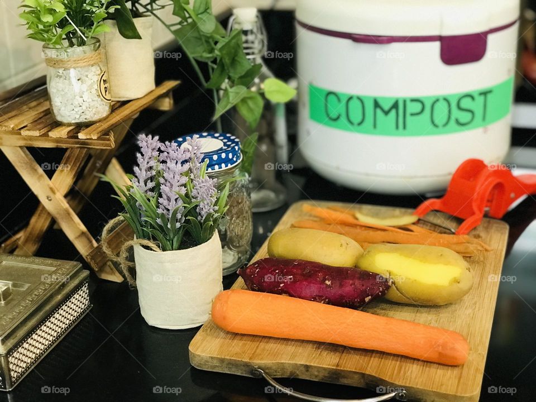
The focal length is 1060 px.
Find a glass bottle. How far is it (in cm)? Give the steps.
Pixel: (266, 123)
Opposite edges: (249, 7), (271, 208)
Size in the image = √((271 - 249)² + (208 - 7)²) = 202 px
Actual size ≈ 21.3 cm
Depth = focal length · actual size / size in the image = 1060 · 21.3 / 202 = 111.8 cm
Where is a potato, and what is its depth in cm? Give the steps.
Pixel: (420, 272)
Opposite edges: (359, 259), (472, 285)
Size in the image = √((472 - 359)² + (285 - 259)²) = 116 px
Actual size ≈ 9.5 cm
Depth = focal length · actual size / size in the image = 1060 · 9.5 / 116 = 86.8 cm
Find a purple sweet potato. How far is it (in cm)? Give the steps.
Pixel: (314, 281)
Opposite edges: (238, 272), (387, 290)
Size in the image = √((387 - 238)² + (290 - 272)²) = 150 px
Actual size ≈ 12.1 cm
Depth = focal length · actual size / size in the image = 1060 · 12.1 / 150 = 85.5 cm
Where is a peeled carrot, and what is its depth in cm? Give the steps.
Pixel: (335, 327)
Opposite edges: (212, 305), (467, 349)
Size in the image = √((467 - 212)² + (349 - 305)²) = 259 px
Actual size ≈ 20.3 cm
Depth = focal length · actual size / size in the image = 1060 · 20.3 / 259 = 83.1 cm
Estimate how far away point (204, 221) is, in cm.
86.5
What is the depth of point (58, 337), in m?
0.87
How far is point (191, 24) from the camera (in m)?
0.97
